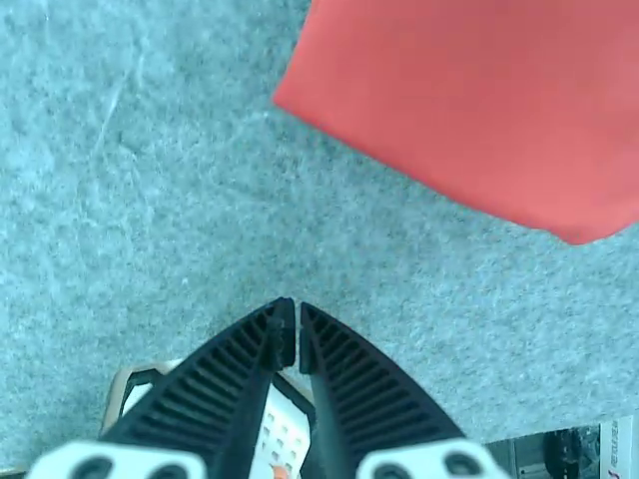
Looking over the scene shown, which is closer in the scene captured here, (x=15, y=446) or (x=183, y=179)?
(x=183, y=179)

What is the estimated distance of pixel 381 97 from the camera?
0.169m

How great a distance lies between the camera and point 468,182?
17.7 centimetres

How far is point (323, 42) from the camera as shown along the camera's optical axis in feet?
0.538

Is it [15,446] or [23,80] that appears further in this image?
[15,446]

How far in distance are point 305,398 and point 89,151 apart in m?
0.173

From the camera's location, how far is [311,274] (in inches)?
9.22

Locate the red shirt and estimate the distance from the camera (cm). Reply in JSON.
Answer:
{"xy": [479, 91], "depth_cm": 16.8}

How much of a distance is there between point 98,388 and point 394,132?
0.210 meters

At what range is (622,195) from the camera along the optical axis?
17.7cm

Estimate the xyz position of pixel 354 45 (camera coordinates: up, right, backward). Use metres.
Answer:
(0.070, 0.009, -0.163)

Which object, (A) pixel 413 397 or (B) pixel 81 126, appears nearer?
(A) pixel 413 397

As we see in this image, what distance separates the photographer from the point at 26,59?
19.7 cm

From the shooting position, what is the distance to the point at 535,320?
250mm

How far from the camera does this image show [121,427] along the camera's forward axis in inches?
3.24

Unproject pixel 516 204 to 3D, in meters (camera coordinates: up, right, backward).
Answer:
(0.014, 0.074, -0.178)

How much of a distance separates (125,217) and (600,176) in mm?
210

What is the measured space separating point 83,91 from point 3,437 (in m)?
0.203
